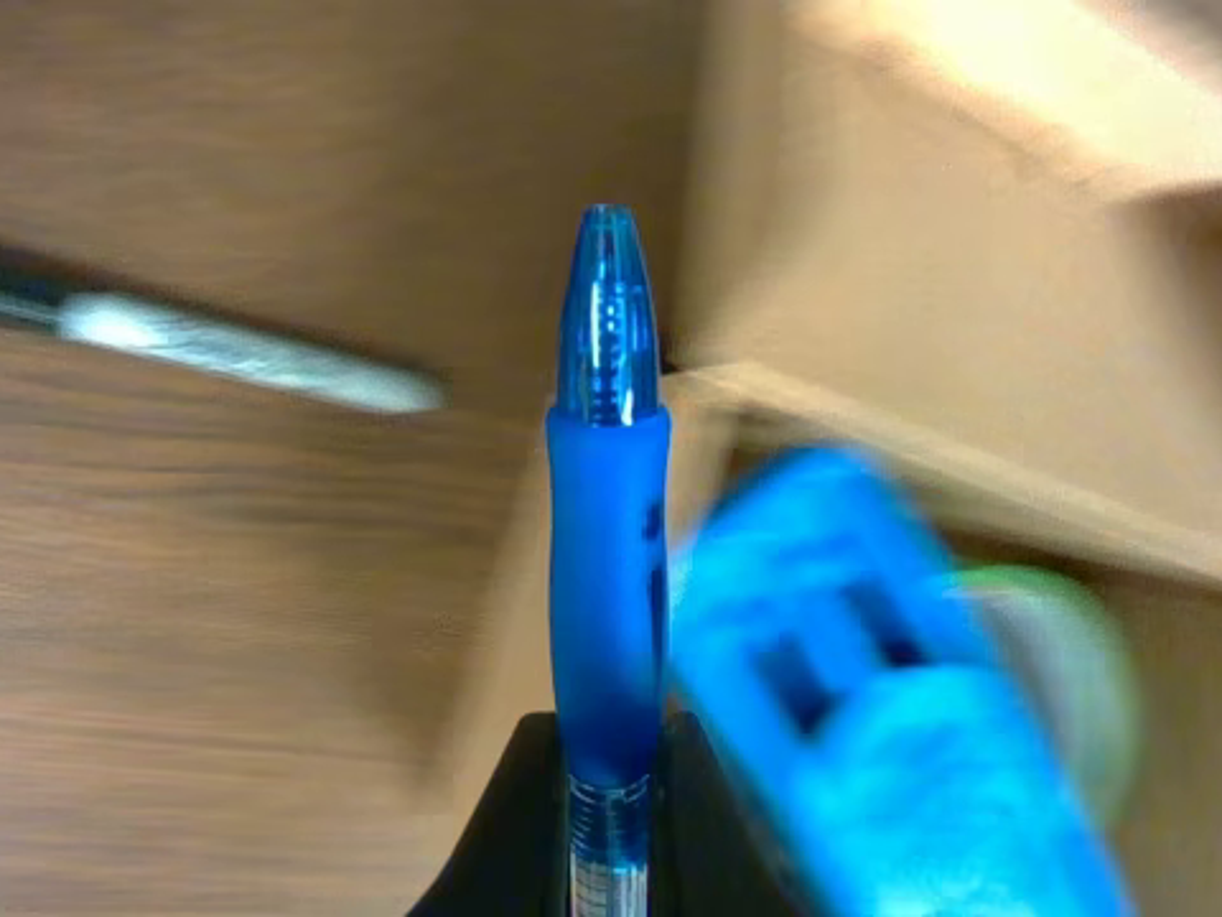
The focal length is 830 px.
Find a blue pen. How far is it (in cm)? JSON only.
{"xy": [607, 416], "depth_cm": 7.1}
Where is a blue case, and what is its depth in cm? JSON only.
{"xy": [856, 701], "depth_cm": 17.0}
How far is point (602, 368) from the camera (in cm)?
7.0
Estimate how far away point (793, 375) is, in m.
0.162
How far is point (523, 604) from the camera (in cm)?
24.9
